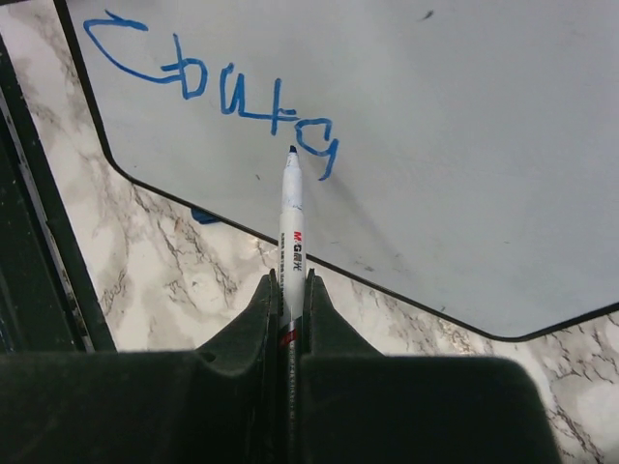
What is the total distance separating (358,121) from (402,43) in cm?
3.6

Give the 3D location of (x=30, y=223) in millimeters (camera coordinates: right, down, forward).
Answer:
(-246, -9, 327)

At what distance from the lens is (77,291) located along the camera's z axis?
1.062ft

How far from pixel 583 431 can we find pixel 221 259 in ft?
0.931

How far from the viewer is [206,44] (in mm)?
153

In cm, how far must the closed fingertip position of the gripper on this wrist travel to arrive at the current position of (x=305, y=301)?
3.8

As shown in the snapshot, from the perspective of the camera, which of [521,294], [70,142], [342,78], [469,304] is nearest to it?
[342,78]

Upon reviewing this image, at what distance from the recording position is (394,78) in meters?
0.137

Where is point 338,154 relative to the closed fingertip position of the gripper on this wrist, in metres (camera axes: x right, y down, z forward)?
(0.018, -0.056, 0.025)

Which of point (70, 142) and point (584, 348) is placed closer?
point (584, 348)

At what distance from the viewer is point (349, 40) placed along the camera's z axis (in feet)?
0.431

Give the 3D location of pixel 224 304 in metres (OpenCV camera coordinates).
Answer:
(-0.068, 0.055, 0.297)

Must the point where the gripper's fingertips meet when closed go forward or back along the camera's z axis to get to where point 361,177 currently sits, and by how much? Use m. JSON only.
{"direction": "forward", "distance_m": 0.031}

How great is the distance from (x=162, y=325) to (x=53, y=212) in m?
0.141

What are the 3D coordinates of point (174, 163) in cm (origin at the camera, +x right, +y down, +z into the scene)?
(-8.0, -4.1, 22.1)

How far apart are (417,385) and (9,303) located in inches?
16.01

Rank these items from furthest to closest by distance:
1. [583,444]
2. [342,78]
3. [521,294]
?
[583,444] → [521,294] → [342,78]

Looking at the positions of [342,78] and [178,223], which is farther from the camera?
[178,223]

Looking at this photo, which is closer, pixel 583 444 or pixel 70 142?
pixel 583 444

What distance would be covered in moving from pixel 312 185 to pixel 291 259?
0.072 meters

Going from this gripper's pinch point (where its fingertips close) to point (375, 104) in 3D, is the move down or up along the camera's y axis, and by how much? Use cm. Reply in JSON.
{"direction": "up", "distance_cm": 7.0}

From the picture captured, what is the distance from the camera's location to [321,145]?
0.567ft

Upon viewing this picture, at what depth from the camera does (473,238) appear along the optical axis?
0.611 ft

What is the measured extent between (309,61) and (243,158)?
0.070 metres

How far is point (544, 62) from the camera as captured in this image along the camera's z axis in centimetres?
11.6

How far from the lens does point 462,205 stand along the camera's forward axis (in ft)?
0.564

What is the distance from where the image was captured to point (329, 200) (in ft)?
0.660
